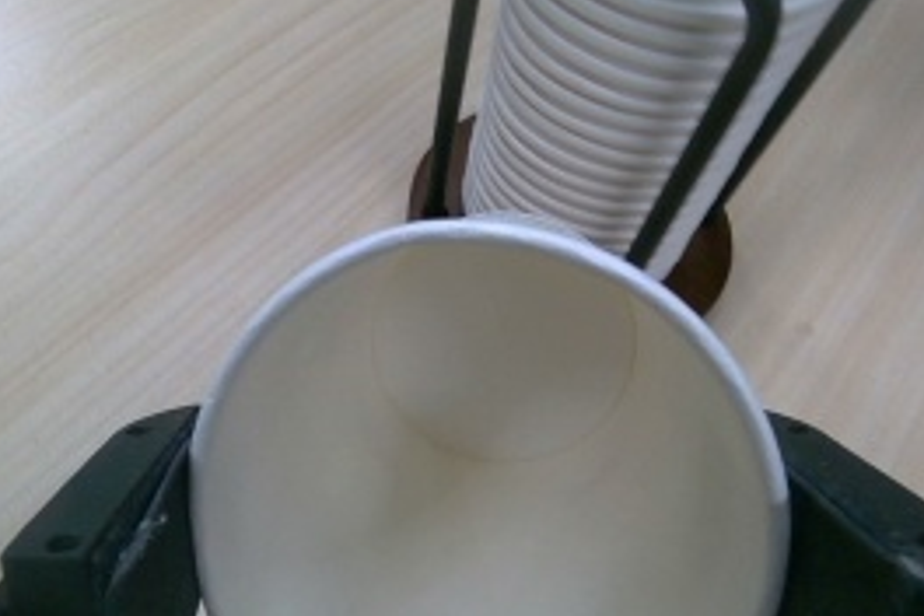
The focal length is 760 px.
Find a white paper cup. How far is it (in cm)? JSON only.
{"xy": [491, 484], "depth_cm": 14.1}
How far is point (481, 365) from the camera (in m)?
0.147
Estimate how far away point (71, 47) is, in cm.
27.9
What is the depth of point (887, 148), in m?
0.293
